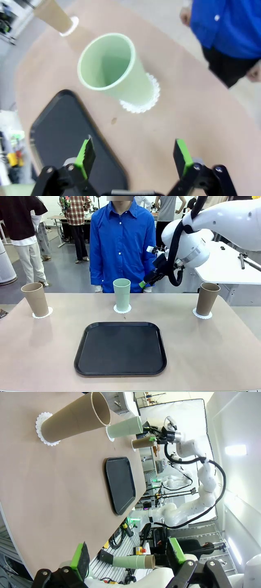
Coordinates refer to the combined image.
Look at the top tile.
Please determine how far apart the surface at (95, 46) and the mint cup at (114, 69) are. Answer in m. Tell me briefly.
approx 0.07 meters
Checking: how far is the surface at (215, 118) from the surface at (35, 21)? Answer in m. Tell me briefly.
roughly 3.71 meters
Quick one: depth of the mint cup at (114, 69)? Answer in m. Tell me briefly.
Somewhere near 0.28 meters.
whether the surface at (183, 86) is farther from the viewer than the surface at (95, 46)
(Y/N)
Y
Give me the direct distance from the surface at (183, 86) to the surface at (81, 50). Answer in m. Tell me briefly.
I'd say 0.33 meters.
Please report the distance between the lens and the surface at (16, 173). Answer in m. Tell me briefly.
Maybe 0.61 meters.
